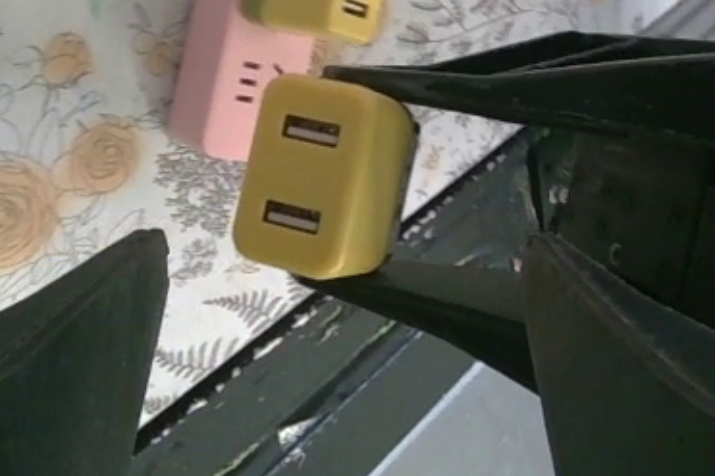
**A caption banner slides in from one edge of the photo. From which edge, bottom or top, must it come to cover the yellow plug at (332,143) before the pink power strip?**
Bottom.

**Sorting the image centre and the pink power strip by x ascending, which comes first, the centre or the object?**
The object.

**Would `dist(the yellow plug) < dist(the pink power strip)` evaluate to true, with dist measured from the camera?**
Yes.

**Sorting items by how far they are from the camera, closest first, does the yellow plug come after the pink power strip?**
No.

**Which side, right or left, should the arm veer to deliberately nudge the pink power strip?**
Left.

